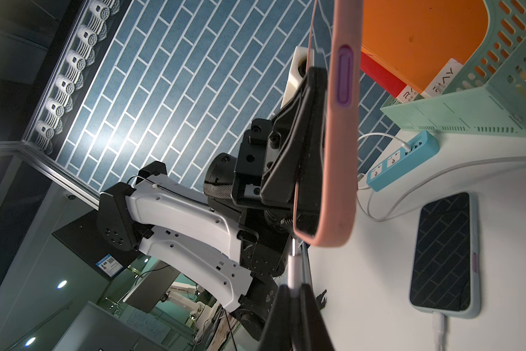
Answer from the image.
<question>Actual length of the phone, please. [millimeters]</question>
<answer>144</answer>
